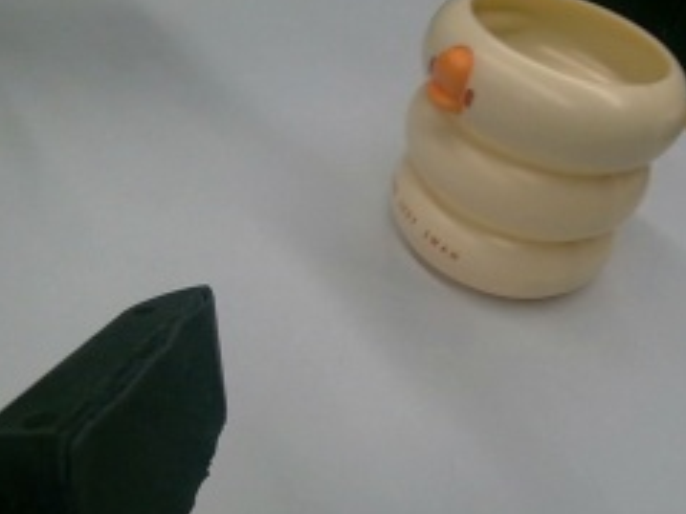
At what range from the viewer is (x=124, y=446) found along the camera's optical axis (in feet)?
0.228

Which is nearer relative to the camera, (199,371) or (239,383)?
(199,371)

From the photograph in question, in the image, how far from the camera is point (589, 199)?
21.8 centimetres

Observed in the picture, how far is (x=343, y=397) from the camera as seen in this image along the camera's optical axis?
21.3 centimetres

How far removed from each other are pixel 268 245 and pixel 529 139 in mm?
115

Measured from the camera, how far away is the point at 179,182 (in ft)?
0.935

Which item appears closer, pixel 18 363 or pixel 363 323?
pixel 18 363

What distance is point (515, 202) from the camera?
221 millimetres

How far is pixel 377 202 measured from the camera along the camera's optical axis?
295mm

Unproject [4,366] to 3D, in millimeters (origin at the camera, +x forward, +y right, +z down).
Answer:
(207, -102, 34)

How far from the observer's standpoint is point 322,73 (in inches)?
14.89

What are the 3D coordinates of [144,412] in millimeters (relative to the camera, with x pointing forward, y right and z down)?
(74, -22, 17)

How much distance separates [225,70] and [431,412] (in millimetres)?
235

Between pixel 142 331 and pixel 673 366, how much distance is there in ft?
0.760

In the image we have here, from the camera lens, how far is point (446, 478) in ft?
0.640

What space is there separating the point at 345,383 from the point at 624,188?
0.125 m

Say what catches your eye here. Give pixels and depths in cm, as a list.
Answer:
- holder [535, 145]: 20.4 cm

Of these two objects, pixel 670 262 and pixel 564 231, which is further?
pixel 670 262
